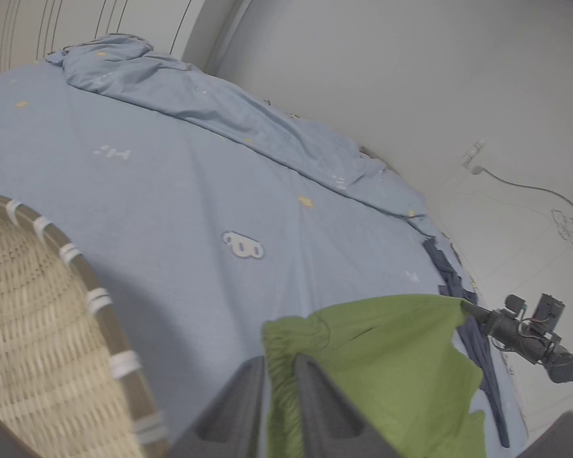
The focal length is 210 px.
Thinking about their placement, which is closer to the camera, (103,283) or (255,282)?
(103,283)

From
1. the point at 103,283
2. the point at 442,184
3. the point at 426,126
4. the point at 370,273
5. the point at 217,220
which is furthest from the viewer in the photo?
the point at 426,126

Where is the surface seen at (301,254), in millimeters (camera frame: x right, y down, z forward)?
(20, 33, 277)

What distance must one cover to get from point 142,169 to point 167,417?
0.876ft

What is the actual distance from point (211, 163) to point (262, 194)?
0.097 m

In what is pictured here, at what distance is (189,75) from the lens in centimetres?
46.6

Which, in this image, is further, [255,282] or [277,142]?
[277,142]

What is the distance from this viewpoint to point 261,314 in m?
0.186

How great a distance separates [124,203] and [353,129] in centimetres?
155.2

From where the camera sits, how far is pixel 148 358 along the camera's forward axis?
11.2cm

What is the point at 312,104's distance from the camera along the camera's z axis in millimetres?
1297

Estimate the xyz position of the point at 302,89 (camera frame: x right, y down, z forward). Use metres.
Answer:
(0.109, -0.899, 1.230)

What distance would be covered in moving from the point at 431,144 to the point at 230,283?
1.713m

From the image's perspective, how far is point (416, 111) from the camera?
1320 mm

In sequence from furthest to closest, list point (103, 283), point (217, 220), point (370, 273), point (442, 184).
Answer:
point (442, 184), point (370, 273), point (217, 220), point (103, 283)

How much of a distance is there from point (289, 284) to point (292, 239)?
7.7 cm

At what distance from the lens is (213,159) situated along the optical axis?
330mm

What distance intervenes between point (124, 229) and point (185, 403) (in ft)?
0.526

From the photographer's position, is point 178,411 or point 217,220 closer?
point 178,411

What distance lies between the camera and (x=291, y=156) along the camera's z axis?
0.478 metres

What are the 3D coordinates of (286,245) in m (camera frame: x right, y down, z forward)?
(0.000, 0.022, 0.273)

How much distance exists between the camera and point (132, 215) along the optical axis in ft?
0.601

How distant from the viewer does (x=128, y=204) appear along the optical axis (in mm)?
188
